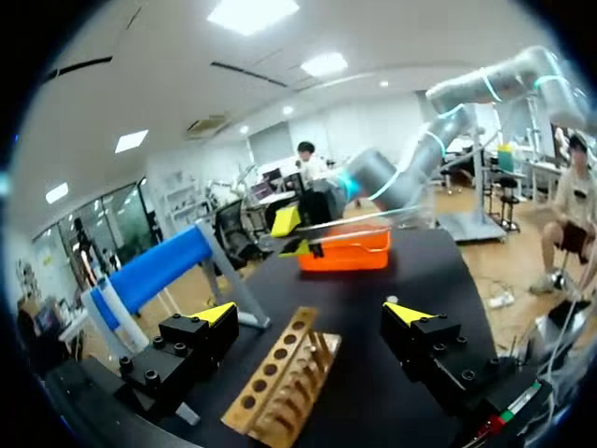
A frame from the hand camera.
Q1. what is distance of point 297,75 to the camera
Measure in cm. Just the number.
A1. 250

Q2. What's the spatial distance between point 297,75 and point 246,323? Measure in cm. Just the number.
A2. 351

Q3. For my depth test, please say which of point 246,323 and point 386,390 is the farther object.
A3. point 246,323

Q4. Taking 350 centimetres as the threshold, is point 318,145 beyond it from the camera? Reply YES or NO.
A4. YES

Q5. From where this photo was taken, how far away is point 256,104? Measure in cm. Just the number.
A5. 336

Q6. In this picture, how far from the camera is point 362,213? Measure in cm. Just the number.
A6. 333

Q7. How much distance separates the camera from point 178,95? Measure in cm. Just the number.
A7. 179

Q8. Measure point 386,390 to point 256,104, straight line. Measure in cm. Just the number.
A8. 445

